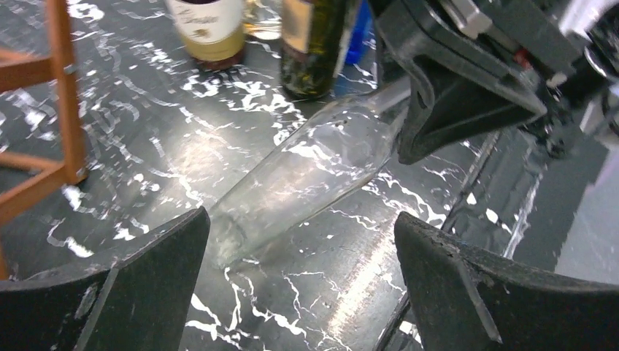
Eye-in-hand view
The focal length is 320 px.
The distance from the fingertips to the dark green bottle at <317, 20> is 20 centimeters.
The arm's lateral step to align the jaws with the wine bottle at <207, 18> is 9 centimeters left.
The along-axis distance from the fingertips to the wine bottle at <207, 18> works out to 24 centimeters.
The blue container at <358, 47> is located 32 centimeters from the end effector's fingertips.
